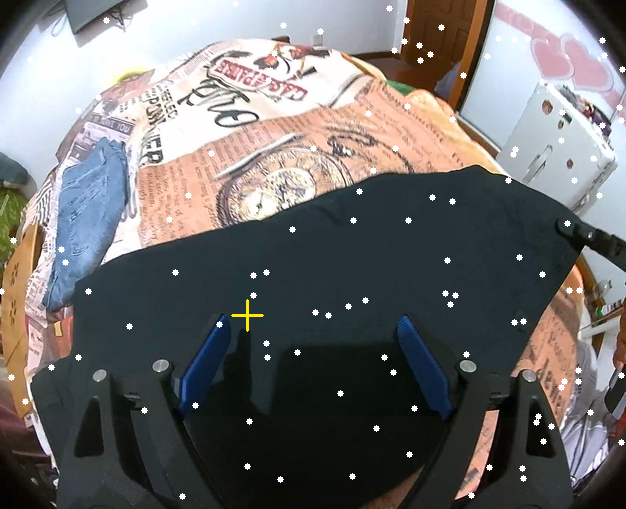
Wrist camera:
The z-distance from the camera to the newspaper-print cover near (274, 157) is 25.5 centimetres.
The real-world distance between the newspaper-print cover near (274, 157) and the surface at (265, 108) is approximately 11.1 centimetres.
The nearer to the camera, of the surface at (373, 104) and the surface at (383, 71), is the surface at (373, 104).
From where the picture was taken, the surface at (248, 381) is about 11.3 centimetres away.
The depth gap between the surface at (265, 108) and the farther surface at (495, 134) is 58.1 centimetres.
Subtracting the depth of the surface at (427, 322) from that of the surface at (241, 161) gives 13.4 centimetres.
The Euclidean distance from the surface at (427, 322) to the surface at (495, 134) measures 133.6 centimetres.
